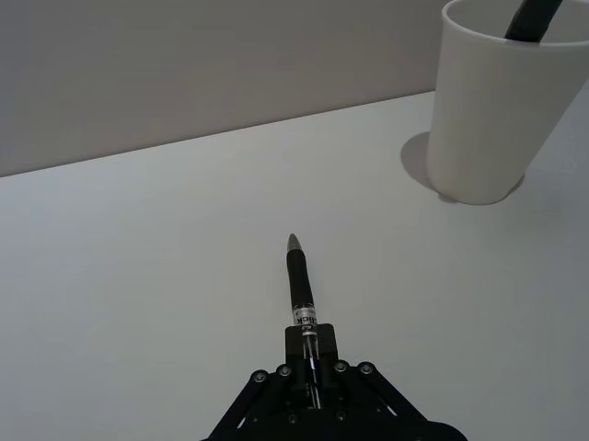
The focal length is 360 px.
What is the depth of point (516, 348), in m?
0.17
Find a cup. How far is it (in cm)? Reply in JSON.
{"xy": [492, 110], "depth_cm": 18.8}
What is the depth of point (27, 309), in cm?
19.6
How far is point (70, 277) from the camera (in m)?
0.21
